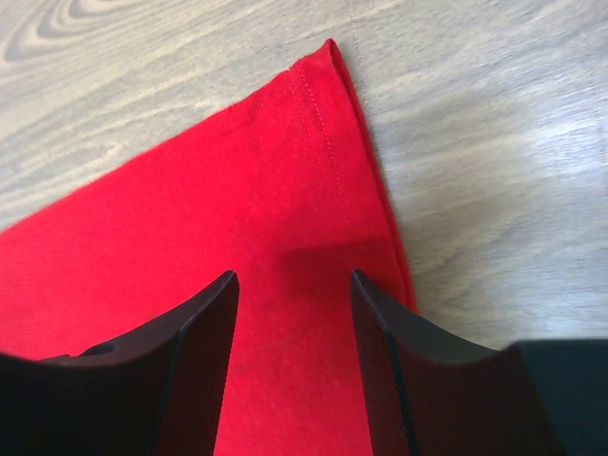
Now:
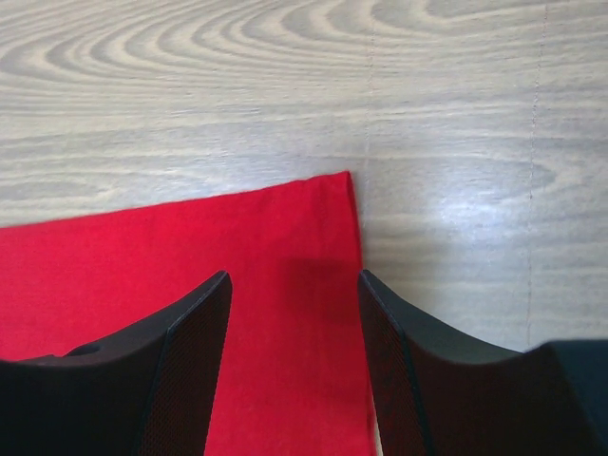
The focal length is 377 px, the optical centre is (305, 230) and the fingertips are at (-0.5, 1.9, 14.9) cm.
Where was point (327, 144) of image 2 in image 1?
[306, 21]
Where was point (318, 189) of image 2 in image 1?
[303, 73]
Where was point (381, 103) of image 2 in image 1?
out of view
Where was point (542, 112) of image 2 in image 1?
out of view
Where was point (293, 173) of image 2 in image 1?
[276, 67]
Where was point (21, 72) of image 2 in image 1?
[23, 56]
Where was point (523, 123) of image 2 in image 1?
out of view
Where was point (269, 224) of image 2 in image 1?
[264, 132]
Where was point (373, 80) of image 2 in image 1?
out of view
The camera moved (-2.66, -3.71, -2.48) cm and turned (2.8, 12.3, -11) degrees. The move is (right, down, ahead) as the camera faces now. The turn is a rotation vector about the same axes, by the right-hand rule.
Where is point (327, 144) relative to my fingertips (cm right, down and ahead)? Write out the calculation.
In image 1: (306, 21)
Lens distortion: small
With the camera's turn undone = (306, 21) rotated by (-2.8, -12.3, 11) degrees = (263, 38)
Disparity in y = 38 - 144 = -106 px
Pixels from centre = 38 - 230 = -192 px
Depth = (focal length * move down - pixels from centre * move ahead) / disparity = (377 * (-3.71) - (-192) * (-2.48)) / (-106) = (-1398.67 - 476.16) / (-106) = -1874.83 / (-106) = 17.7 cm
Right of the camera = (x - centre x) * depth / focal length = (327 - 305) * 17.7 / 377 = 1.0 cm
Down from the camera = (y - centre y) * depth / focal length = (144 - 230) * 17.7 / 377 = -4.0 cm
From the fingertips = (right, down, depth) - fingertips = (1.0, -4.0, 17.7) - (-0.5, 1.9, 14.9) = (1.5, -5.9, 2.8) cm
Between the fingers? no
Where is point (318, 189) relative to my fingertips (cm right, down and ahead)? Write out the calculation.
In image 1: (303, 73)
Lens distortion: small
With the camera's turn undone = (303, 73) rotated by (-2.8, -12.3, 11) degrees = (251, 87)
Disparity in y = 87 - 189 = -102 px
Pixels from centre = 87 - 230 = -143 px
Depth = (focal length * move down - pixels from centre * move ahead) / disparity = (377 * (-3.71) - (-143) * (-2.48)) / (-102) = (-1398.67 - 354.64) / (-102) = -1753.31 / (-102) = 17.2 cm
Right of the camera = (x - centre x) * depth / focal length = (318 - 305) * 17.2 / 377 = 0.6 cm
Down from the camera = (y - centre y) * depth / focal length = (189 - 230) * 17.2 / 377 = -1.9 cm
From the fingertips = (right, down, depth) - fingertips = (0.6, -1.9, 17.2) - (-0.5, 1.9, 14.9) = (1.1, -3.8, 2.3) cm
Between the fingers? no
